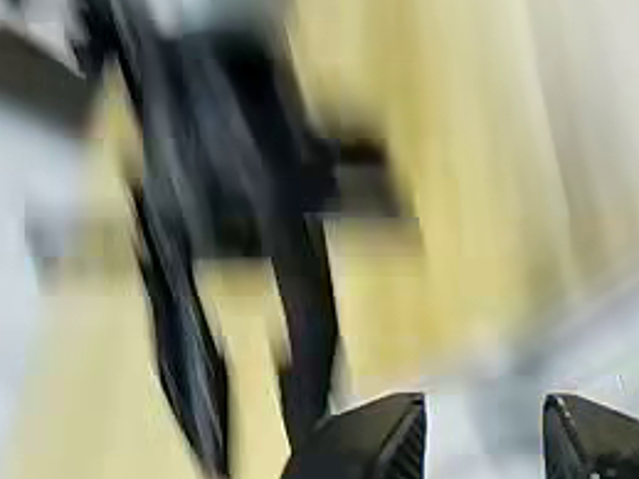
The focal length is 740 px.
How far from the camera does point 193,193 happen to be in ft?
0.74

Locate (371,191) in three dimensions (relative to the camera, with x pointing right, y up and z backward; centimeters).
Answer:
(1.6, 1.4, -23.6)

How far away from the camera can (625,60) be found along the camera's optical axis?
1.011ft

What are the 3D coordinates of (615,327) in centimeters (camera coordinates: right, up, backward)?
(10.1, -2.8, -24.4)

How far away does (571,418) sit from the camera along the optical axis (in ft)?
0.26

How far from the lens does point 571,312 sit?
267 mm

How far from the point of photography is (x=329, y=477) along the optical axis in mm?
70

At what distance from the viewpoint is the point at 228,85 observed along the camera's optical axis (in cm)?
22.5

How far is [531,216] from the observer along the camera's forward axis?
318 millimetres

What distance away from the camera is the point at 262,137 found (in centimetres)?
22.2

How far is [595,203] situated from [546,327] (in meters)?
0.05

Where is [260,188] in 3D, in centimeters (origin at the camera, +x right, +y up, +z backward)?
(-1.5, 1.3, -22.0)

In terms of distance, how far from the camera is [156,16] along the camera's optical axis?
23.4cm
